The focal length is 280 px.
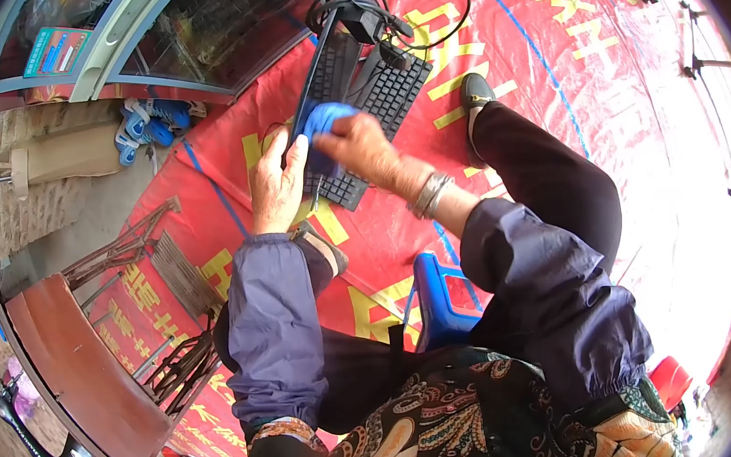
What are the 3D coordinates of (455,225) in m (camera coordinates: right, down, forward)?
(0.091, -0.004, 0.269)

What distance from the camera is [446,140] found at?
65.4 centimetres

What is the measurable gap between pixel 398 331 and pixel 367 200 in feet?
1.33

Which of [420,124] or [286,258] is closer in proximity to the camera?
[286,258]

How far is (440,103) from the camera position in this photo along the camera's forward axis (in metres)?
0.63

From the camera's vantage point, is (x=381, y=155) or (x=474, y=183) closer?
(x=381, y=155)

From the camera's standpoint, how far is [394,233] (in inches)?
29.47

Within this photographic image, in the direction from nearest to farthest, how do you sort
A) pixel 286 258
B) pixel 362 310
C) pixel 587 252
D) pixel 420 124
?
pixel 587 252
pixel 286 258
pixel 420 124
pixel 362 310

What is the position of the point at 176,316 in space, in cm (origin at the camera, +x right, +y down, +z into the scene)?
(-88.1, 40.0, 102.2)

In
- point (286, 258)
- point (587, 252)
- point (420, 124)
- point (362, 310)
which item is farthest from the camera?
point (362, 310)

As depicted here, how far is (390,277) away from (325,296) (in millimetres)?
206

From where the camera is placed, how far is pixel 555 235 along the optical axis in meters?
0.20

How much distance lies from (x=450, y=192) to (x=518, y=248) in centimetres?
8.9

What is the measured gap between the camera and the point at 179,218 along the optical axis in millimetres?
832

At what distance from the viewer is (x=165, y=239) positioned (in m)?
0.79

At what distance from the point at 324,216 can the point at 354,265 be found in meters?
0.16

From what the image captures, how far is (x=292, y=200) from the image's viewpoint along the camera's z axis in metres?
0.30

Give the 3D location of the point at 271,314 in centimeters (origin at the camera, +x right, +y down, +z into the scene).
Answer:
(-10.2, 9.3, 27.7)

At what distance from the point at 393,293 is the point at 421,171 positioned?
0.57 metres

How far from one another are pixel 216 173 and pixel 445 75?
705 millimetres

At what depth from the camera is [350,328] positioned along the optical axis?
840 millimetres

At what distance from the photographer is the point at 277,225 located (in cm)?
29.4
